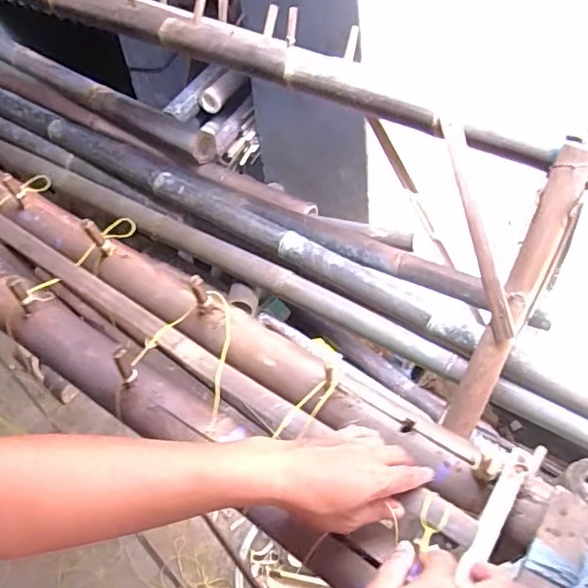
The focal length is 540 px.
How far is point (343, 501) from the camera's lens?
1.425 ft

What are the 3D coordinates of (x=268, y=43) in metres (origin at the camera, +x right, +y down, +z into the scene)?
(-0.053, -0.524, 1.136)

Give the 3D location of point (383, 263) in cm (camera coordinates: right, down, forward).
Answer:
(21.1, -7.2, 128.2)

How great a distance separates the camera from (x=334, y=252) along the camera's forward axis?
1326 mm

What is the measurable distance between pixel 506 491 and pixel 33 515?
40.3 centimetres

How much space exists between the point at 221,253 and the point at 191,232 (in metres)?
0.115

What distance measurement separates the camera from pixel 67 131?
1668 mm

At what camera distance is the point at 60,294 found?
723mm

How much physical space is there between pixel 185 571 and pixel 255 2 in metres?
1.532

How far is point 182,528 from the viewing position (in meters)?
1.454

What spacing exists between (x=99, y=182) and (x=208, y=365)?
1227 millimetres

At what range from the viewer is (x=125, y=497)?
15.75 inches

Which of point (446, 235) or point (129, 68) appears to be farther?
point (129, 68)

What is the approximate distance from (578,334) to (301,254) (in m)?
0.696

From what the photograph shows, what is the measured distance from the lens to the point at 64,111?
2.016m

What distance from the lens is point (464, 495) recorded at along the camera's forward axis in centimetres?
53.3

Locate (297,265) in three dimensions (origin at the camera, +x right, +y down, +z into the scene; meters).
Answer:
(0.008, -0.070, 1.324)

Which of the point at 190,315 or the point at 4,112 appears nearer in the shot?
the point at 190,315

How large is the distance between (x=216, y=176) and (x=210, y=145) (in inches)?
4.37

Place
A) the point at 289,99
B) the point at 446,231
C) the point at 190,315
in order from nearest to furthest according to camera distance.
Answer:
the point at 190,315 < the point at 446,231 < the point at 289,99

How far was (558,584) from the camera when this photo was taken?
46.8cm

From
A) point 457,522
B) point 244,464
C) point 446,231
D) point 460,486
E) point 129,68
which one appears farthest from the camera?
point 129,68
